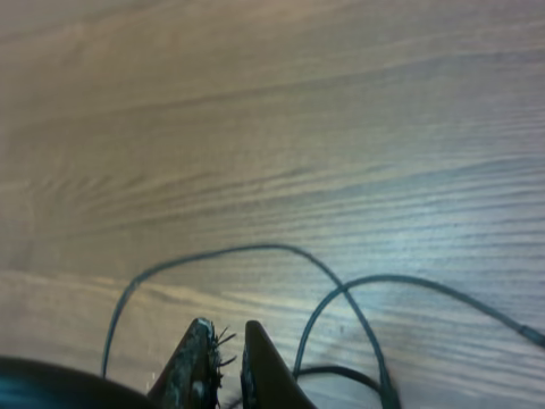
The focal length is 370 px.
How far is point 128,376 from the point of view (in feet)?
1.140

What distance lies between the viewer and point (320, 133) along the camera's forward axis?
1.176ft

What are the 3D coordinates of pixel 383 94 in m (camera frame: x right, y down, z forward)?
(0.101, -0.101, 0.351)

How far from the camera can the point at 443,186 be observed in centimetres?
31.5

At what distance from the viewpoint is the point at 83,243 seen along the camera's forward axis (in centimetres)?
40.6

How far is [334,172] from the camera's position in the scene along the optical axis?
34.4 centimetres

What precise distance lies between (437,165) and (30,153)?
49.7cm

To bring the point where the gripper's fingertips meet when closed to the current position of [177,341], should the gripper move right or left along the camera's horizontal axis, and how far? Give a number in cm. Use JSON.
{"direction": "left", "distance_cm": 8.0}

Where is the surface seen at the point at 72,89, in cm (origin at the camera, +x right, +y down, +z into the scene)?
(-27.8, -16.0, 48.4)

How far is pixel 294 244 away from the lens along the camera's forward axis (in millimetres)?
336

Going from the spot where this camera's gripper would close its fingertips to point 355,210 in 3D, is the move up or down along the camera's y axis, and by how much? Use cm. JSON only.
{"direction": "up", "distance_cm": 2.9}

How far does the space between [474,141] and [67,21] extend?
1.855ft

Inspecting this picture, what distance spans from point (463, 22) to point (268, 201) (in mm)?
239

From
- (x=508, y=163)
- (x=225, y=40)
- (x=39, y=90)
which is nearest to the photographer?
(x=508, y=163)

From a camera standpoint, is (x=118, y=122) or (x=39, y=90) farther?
(x=39, y=90)

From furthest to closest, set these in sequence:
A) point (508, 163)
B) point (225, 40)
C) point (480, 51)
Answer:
point (225, 40)
point (480, 51)
point (508, 163)

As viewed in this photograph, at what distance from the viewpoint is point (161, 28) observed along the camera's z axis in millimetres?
462

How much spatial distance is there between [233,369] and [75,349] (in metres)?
0.183

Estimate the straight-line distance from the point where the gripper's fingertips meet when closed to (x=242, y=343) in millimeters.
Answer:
248

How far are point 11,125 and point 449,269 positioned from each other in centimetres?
58.2

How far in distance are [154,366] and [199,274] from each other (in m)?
0.097

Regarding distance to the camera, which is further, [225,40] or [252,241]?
[225,40]

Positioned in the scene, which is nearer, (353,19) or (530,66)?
(530,66)

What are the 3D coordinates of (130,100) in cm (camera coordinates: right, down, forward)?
(-17.8, -13.0, 44.4)

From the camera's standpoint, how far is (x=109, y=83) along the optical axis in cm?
46.4

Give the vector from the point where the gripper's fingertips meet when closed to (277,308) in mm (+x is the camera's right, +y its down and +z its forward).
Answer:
(14, 57, 231)

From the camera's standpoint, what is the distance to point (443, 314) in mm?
290
